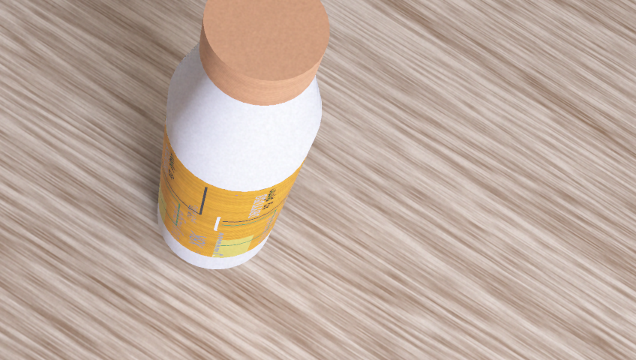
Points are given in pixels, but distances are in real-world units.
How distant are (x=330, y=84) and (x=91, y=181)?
10.3 centimetres

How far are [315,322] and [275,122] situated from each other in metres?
0.120

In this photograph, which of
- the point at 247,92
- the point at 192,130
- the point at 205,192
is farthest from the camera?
the point at 205,192

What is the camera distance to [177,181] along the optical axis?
10.40 inches

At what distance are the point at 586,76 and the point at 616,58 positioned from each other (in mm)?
20

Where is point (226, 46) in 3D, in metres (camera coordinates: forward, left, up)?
(0.204, 0.021, 0.031)

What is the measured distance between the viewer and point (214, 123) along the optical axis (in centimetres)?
22.6

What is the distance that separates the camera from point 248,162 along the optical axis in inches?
9.22

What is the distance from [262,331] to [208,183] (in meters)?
0.088

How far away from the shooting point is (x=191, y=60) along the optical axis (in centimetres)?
22.9

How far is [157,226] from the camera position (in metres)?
0.325

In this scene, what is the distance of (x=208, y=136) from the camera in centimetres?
23.0

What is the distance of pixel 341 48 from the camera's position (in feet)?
1.209

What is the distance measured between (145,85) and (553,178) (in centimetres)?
17.0

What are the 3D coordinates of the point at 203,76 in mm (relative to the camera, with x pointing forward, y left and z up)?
(221, 28, 26)

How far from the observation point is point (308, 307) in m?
0.325

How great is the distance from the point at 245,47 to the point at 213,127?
0.098 feet

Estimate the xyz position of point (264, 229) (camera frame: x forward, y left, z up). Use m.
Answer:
(0.297, 0.018, -0.016)

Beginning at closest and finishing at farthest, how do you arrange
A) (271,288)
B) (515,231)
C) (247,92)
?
(247,92)
(271,288)
(515,231)

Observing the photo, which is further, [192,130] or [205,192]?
[205,192]

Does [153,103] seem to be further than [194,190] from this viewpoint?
Yes

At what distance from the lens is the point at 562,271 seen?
13.80 inches
